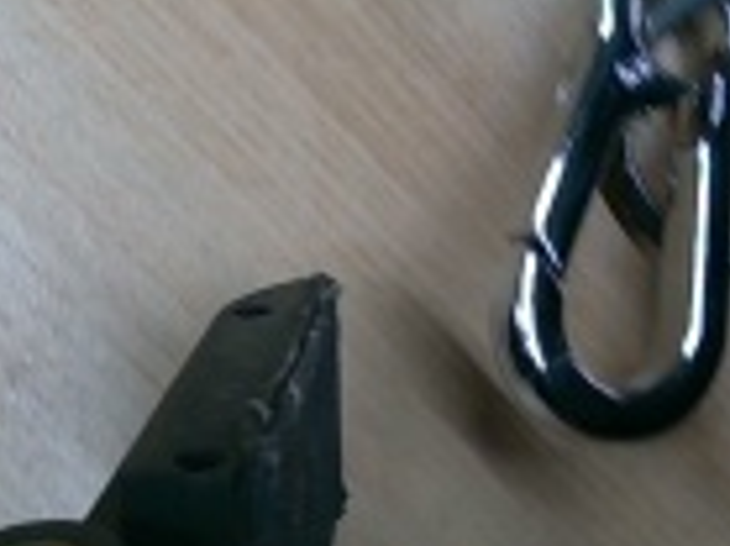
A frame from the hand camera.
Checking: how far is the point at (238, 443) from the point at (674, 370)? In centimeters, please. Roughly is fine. 5 cm.
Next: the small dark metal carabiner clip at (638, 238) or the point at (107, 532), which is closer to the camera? The point at (107, 532).
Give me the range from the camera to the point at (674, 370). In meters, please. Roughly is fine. 0.11 m.
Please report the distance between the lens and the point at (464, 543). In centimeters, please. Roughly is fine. 11 cm.
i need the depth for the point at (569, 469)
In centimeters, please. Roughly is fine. 11 cm.
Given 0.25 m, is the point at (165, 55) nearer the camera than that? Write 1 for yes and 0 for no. 1
